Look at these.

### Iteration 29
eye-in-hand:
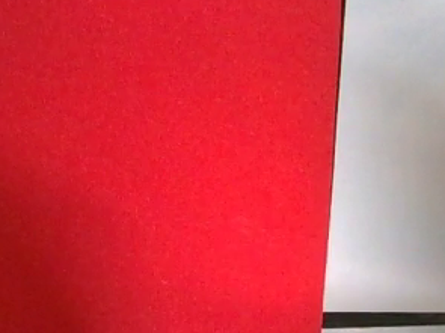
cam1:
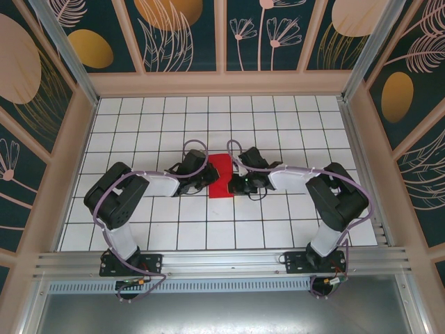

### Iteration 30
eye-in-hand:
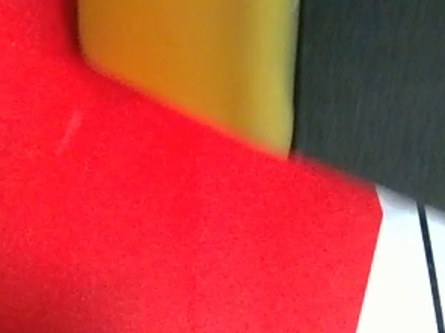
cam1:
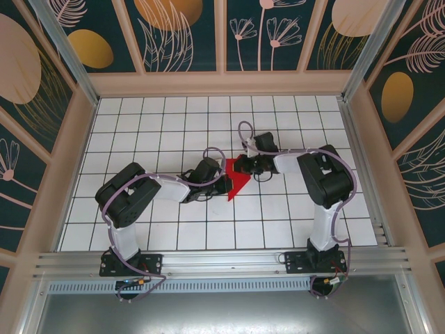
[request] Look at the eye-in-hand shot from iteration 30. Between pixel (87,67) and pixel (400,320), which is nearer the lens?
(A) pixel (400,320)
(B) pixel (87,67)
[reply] B
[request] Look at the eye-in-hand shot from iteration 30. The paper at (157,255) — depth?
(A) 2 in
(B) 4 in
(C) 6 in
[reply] B
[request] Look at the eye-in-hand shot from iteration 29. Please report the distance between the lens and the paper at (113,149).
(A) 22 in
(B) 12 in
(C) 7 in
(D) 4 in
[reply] D
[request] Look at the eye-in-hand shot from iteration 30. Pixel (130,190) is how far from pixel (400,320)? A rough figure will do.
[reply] 3 in.
